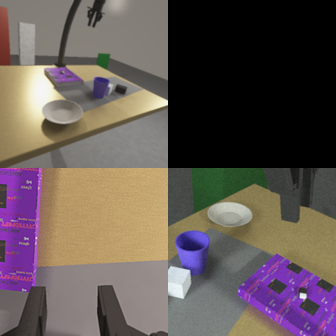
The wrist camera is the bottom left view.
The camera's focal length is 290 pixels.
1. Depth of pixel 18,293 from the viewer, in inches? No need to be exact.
20in.
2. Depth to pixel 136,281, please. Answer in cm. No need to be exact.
49cm.
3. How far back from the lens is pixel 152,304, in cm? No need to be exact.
50cm.
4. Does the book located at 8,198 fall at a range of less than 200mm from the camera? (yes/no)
No.
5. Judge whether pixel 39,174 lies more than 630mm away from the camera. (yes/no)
No.
